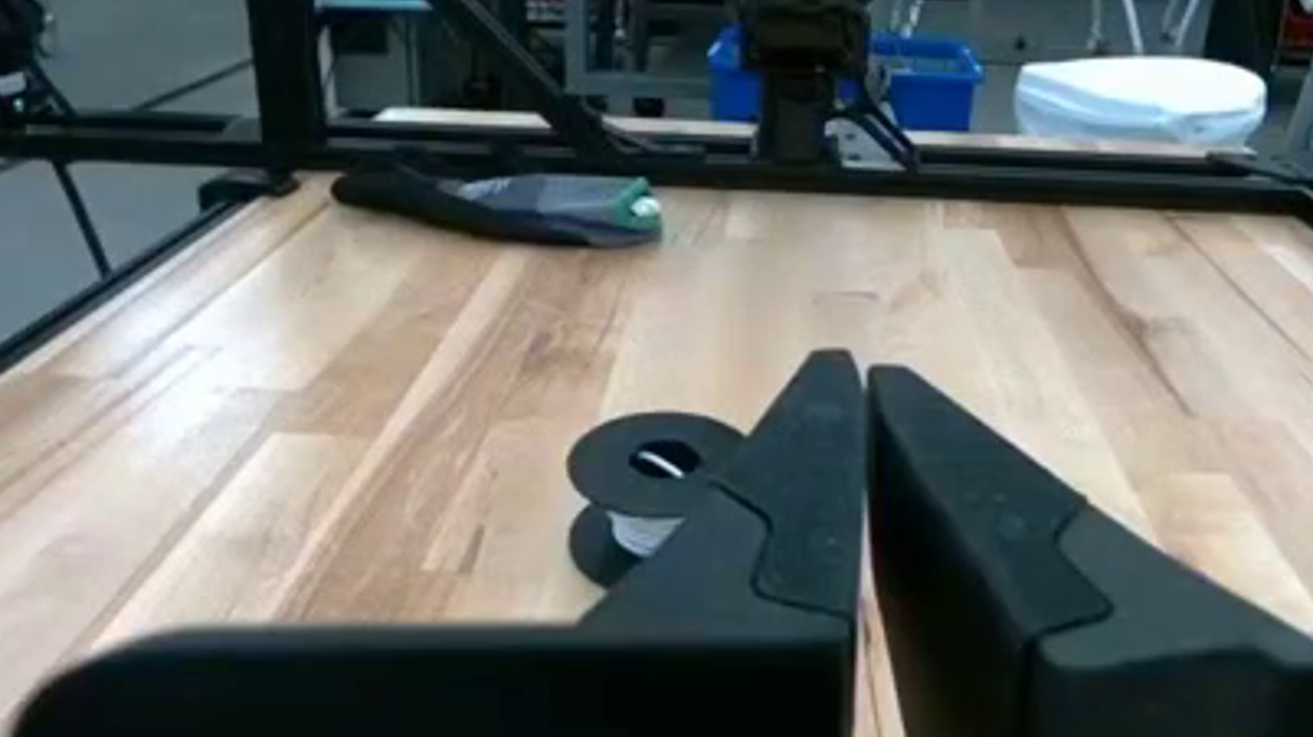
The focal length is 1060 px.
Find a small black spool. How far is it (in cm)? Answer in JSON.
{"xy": [646, 460], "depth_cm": 37.3}
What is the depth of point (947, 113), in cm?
213.9
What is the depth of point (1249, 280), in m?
0.64
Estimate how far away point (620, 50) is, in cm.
313.8
